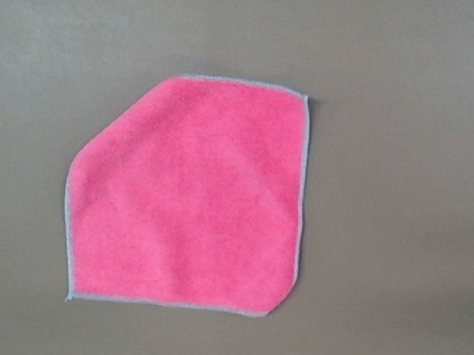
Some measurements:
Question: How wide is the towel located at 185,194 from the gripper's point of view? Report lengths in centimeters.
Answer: Approximately 23.8 cm

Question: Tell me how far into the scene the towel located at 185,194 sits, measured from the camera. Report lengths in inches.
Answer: Approximately 21.2 in

